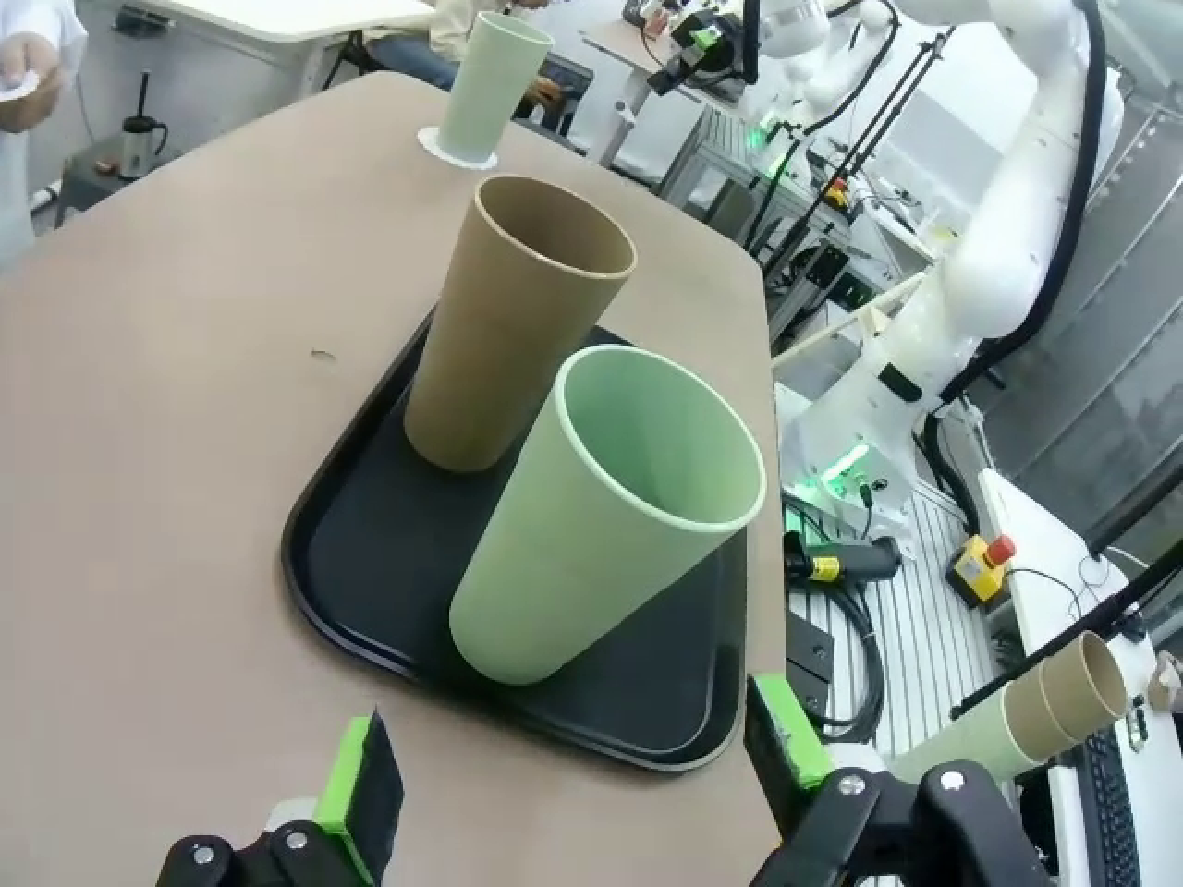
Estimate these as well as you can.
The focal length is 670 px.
Q1. Is the mint cup located at (551, 595) too broad to fit between fingers with a 0.09 metres opening? Yes or no?
A1. No

Q2. The brown cup located at (1041, 738) stays put; if you carried the tan cup located at (524, 217) there, would you move it right or left across the image?
A2. Right

Q3. right or left: where does the tray located at (383, 527) have to go to get to the brown cup located at (1041, 738)?
A3. Right

Q4. Does the mint cup located at (551, 595) lie farther from the camera than the brown cup located at (1041, 738), or closer to it?
A4. Closer

Q5. Keeping the mint cup located at (551, 595) where it is, which way must the brown cup located at (1041, 738) be moved to reach it, right or left?
A5. Left

